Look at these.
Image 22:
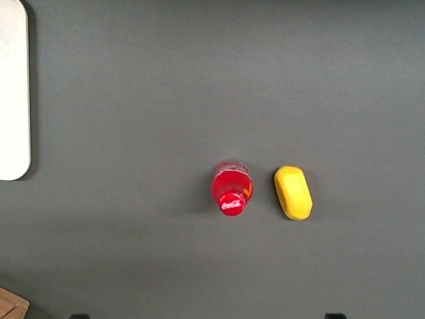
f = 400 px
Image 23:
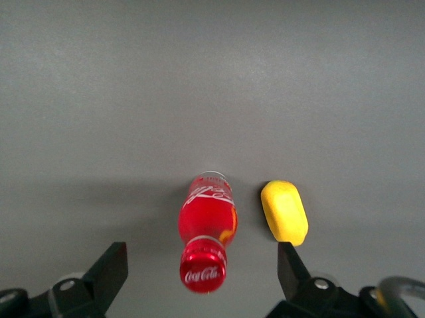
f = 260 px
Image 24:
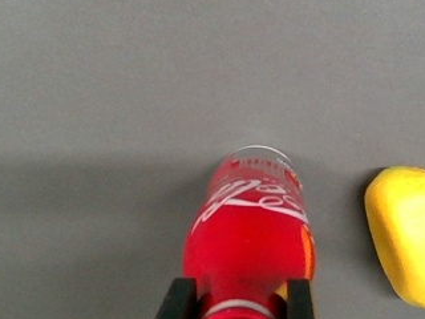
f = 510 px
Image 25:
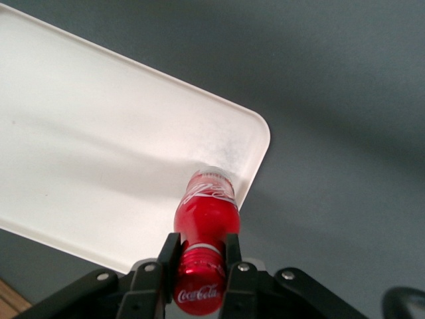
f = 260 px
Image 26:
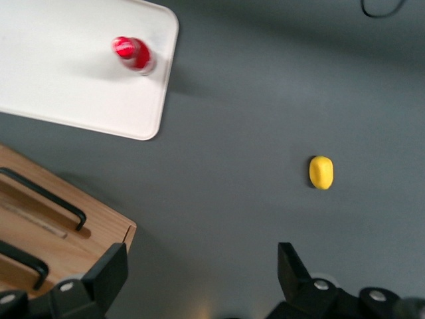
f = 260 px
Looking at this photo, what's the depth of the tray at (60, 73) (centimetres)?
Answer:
50.0
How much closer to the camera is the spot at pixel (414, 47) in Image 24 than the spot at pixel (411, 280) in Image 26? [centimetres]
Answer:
49.4
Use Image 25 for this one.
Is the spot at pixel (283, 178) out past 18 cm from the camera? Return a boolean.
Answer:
true
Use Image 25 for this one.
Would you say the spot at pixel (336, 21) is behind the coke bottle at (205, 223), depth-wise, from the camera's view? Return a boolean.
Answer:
true
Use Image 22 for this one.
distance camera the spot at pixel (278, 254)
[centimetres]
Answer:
61.0
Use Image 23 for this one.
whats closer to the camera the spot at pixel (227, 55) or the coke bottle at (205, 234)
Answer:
coke bottle at (205, 234)
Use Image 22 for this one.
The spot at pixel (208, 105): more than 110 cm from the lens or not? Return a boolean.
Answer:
false
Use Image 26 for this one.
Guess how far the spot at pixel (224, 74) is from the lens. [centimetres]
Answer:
54.4
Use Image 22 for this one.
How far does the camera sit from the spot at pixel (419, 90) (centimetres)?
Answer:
57.2
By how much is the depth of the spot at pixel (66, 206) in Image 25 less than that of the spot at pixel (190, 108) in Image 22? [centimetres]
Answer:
24.9
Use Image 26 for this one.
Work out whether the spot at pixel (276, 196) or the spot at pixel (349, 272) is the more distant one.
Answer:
spot at pixel (349, 272)
